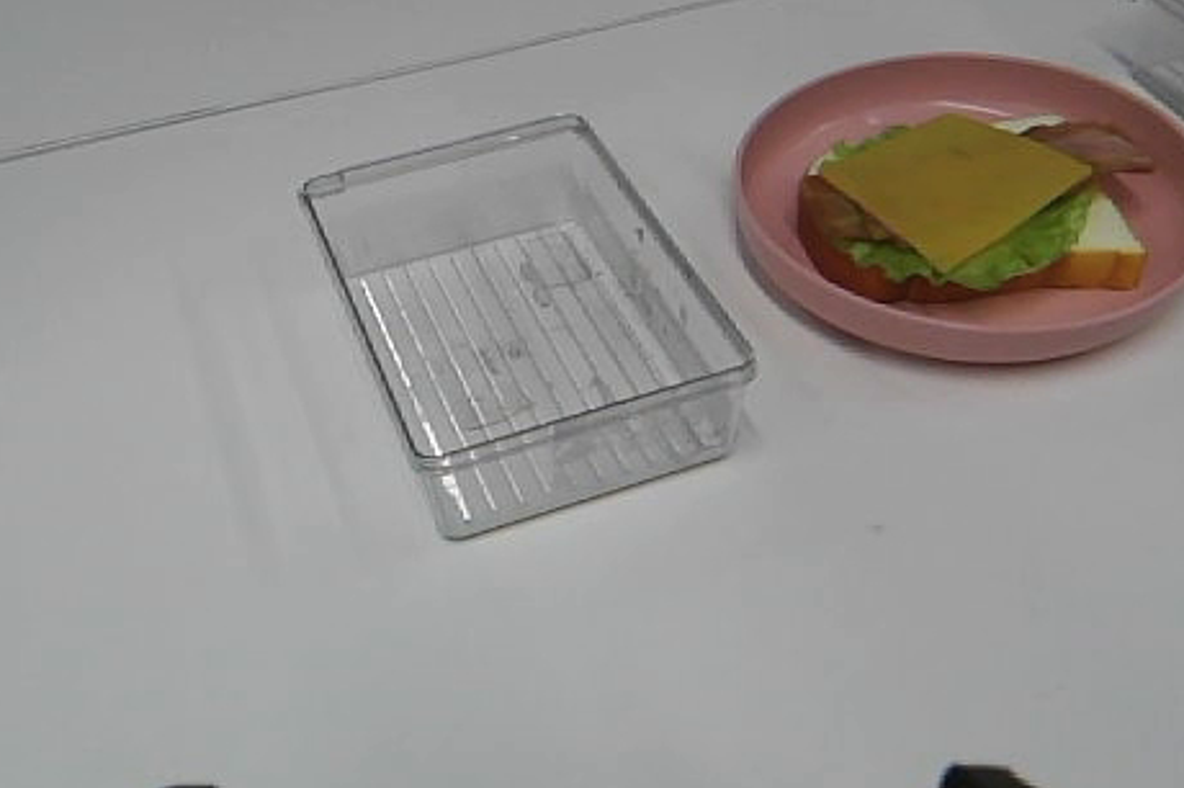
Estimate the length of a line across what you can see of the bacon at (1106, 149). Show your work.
Actual span ≈ 4.5 cm
Opposite edges: (1056, 124), (1145, 170)
Span in pixels = sqrt((1145 - 1056)^2 + (170 - 124)^2) = 100 px
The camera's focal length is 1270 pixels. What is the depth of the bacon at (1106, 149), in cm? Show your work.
Depth = focal length * actual span / span in pixels = 1270 * 4.5 / 100 = 57.1 cm
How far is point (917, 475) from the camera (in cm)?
49.0
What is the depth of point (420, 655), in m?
0.442
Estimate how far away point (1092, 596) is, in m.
0.447
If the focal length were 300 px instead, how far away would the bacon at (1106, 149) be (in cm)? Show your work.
Depth = focal length * actual span / span in pixels = 300 * 4.5 / 100 = 13.5 cm
